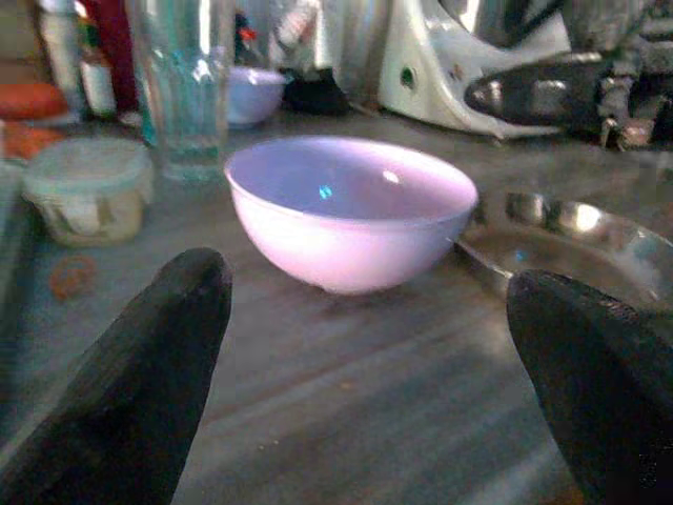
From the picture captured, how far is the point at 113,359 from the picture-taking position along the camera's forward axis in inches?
2.37

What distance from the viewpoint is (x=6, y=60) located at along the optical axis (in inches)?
18.33

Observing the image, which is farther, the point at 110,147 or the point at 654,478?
the point at 110,147

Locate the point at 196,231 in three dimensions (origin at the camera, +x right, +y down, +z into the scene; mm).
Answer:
(-97, -13, 288)

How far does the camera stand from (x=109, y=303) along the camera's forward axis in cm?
21.4

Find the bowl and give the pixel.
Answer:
(347, 215)

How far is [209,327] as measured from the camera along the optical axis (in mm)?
85

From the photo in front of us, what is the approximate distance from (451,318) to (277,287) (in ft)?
0.317

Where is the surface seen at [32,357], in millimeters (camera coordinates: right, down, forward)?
(-129, 45, 177)

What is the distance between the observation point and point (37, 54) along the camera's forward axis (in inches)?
19.15

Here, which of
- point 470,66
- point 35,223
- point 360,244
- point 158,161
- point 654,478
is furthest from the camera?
point 470,66

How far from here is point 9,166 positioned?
24.2cm

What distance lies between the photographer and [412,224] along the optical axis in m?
0.186

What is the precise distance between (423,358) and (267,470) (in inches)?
3.45

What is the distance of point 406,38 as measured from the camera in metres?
0.617

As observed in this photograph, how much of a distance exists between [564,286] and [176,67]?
1.086 feet

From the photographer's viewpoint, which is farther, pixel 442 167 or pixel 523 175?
pixel 523 175
